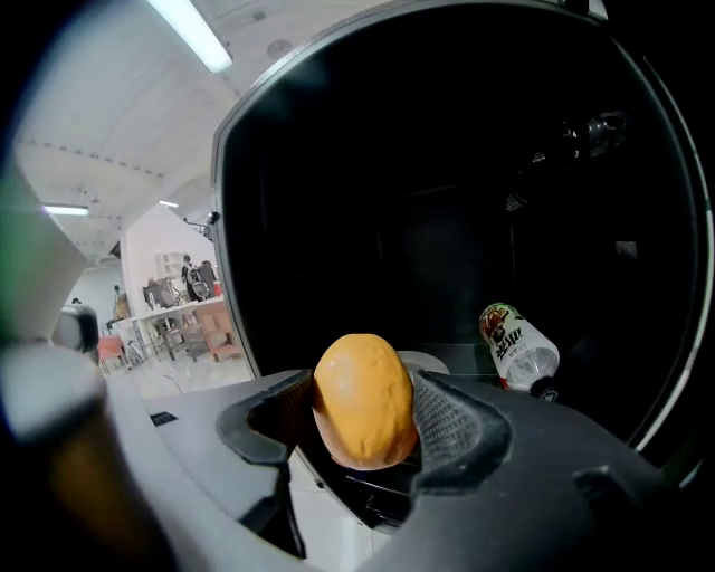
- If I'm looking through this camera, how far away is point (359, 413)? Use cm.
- 7.7 centimeters
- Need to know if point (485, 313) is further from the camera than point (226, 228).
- Yes
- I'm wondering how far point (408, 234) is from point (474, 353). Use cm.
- 30.7 centimeters
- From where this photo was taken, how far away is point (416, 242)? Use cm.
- 37.1 centimeters
